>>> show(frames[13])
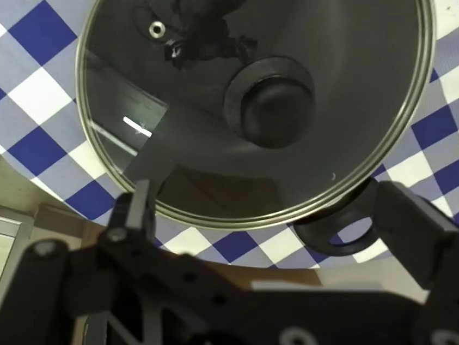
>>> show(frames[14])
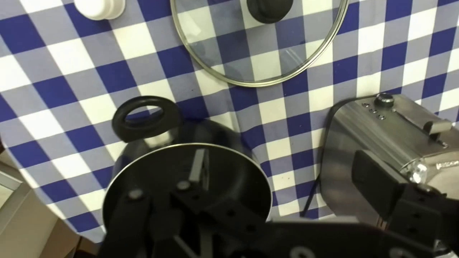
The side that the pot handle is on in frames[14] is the left.
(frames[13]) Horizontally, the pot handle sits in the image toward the right.
